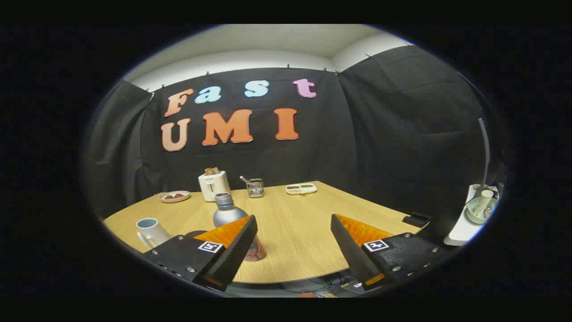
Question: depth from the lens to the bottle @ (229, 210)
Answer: 19.3 centimetres

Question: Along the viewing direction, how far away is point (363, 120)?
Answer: 93.6 centimetres

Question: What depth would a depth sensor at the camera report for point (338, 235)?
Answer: 11.5 centimetres

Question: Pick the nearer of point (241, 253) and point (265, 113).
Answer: point (241, 253)

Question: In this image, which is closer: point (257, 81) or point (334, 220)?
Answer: point (334, 220)

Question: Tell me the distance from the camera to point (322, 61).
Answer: 111.7 centimetres

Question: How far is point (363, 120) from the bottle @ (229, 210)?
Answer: 107.9 centimetres

